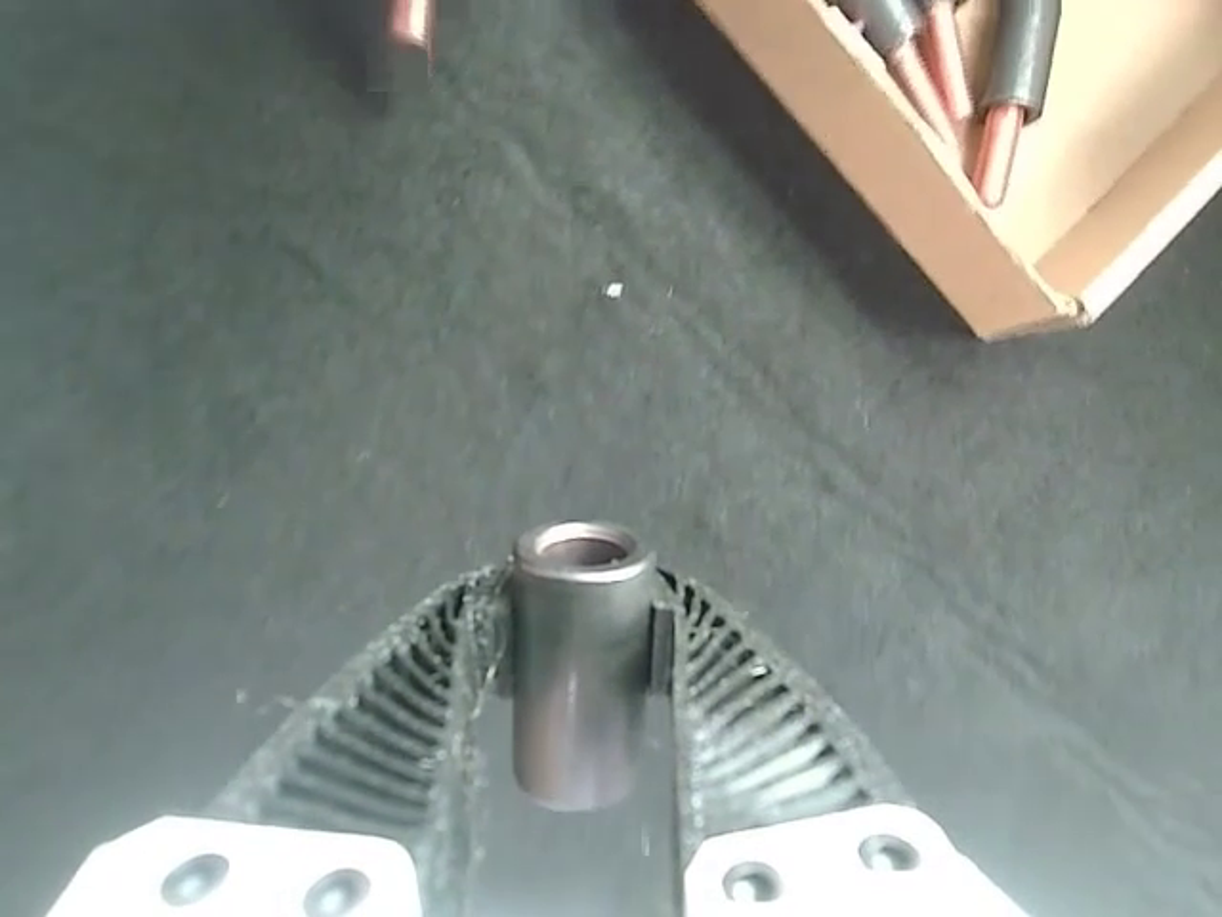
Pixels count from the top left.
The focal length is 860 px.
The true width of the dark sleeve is 2.0 centimetres.
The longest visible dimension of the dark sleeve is 4.2 centimetres.
